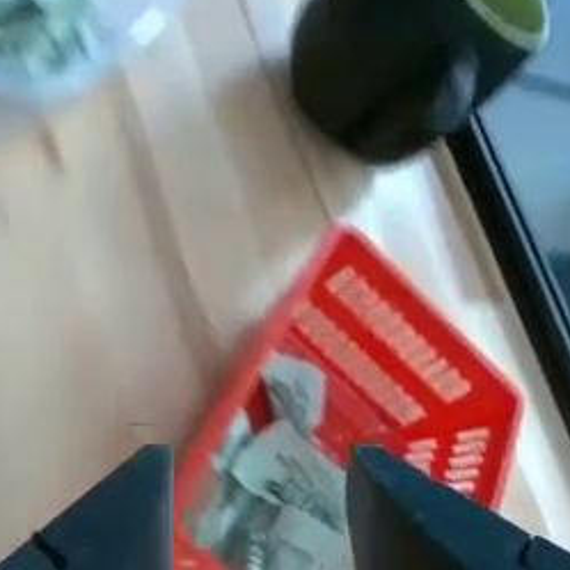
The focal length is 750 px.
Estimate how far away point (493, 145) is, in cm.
46.0
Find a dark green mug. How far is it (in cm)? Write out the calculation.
Position in the image: (417, 33)
Endpoints: (291, 57), (532, 57)
Span in the image = 532 − 291 = 241 px
True span ≈ 11.4 cm
Distance from the camera = focal length × true span ÷ span in the image = 750 × 11.4 ÷ 241 = 35.5 cm
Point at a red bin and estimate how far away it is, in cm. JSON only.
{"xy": [394, 371], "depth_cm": 32.5}
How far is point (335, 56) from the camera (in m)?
0.359
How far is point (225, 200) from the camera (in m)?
0.343
